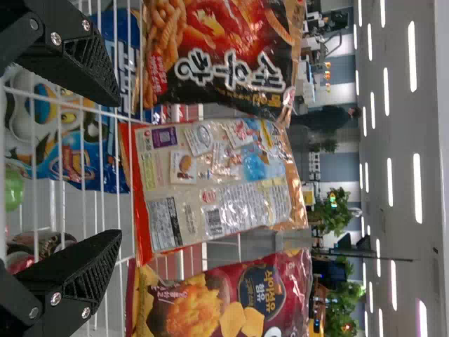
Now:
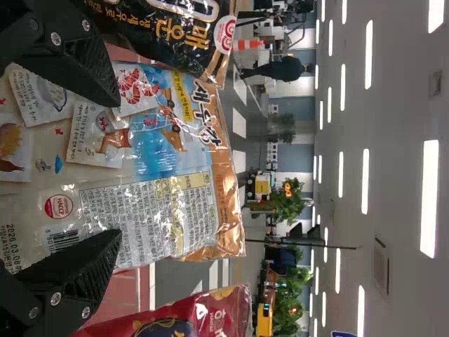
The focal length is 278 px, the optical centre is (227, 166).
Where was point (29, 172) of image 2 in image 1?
[195, 178]
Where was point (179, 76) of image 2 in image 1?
[264, 122]
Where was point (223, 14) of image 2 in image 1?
[287, 86]
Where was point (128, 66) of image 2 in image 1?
[237, 119]
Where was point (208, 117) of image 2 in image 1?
[281, 144]
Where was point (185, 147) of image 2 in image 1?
[270, 163]
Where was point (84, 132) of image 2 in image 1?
[219, 157]
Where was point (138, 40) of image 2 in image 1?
[242, 106]
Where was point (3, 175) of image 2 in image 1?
[185, 180]
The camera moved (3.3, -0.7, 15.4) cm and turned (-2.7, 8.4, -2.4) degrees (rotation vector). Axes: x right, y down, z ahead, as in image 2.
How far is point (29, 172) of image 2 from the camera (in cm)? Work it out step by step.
Match in image 1: (195, 178)
Lens distortion: small
Without the rotation = (195, 178) rotated by (2.7, -8.4, 2.4) degrees = (153, 163)
Parallax in x = 153 - 29 = 124 px
Pixels from centre = 153 - 227 = -74 px
Depth = (focal length · move right - pixels from centre · move ahead) / parallax = (278 · 3.3 - (-74) · 15.4) / 124 = (917.4 - (-1139.6)) / 124 = 2057 / 124 = 16.6 cm
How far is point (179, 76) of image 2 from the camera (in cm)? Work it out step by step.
Match in image 1: (264, 122)
Lens distortion: small
Without the rotation = (264, 122) rotated by (2.7, -8.4, 2.4) degrees = (225, 110)
Parallax in x = 225 - 179 = 46 px
Pixels from centre = 225 - 227 = -2 px
Depth = (focal length · move right - pixels from centre · move ahead) / parallax = (278 · 3.3 - (-2) · 15.4) / 46 = (917.4 - (-30.8)) / 46 = 948.2 / 46 = 20.6 cm
